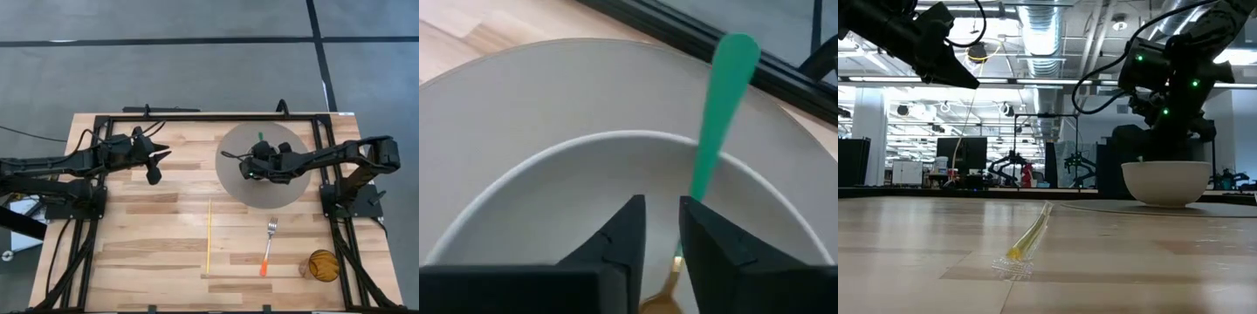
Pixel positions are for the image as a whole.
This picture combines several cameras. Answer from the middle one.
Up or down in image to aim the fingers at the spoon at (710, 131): up
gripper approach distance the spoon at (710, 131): 2 centimeters
